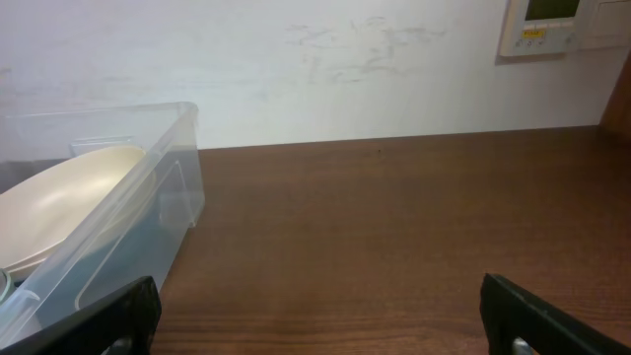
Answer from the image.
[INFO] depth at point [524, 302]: 0.074 m.
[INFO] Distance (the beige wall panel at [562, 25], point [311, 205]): 0.495 m.
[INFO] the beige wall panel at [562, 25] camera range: 0.507 m.
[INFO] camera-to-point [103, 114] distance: 0.408 m.
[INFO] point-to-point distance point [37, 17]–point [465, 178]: 0.723 m.
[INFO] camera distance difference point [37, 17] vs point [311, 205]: 0.076 m.
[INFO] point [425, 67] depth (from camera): 0.551 m.
